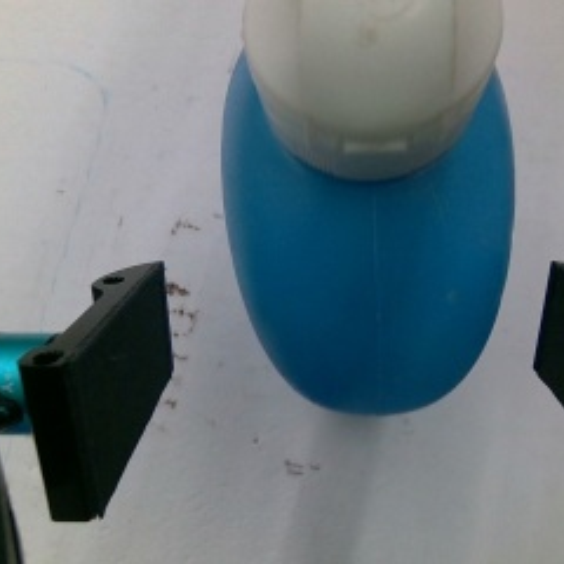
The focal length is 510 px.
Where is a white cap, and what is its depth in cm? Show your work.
Pixel: (370, 66)
Edge pixels: (259, 90), (480, 90)
Size in pixels = 480 - 259 = 221 px
Actual size ≈ 2.7 cm
Distance = focal length · actual size / size in pixels = 510 · 2.7 / 221 = 6.2 cm
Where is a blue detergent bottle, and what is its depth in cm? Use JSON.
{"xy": [367, 165], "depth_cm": 6.9}
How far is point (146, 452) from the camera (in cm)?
23.7
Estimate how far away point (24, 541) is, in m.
0.231
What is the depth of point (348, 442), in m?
0.232
